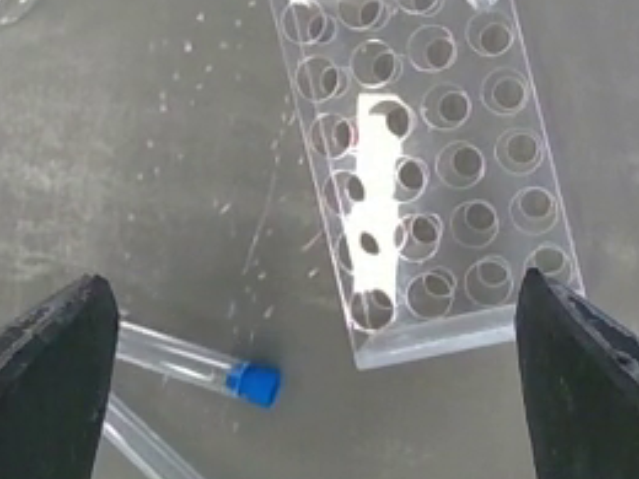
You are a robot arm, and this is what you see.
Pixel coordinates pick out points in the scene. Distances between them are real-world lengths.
* **the point at <534, 60> distance from the point at <30, 187>:** 195 mm
* **estimated depth of the point at <15, 426>:** 103 mm
* **spatial distance the point at <382, 283> to the point at <15, 426>:** 245 mm
* **distance from the point at <158, 244> to the point at <131, 153>:** 35 mm
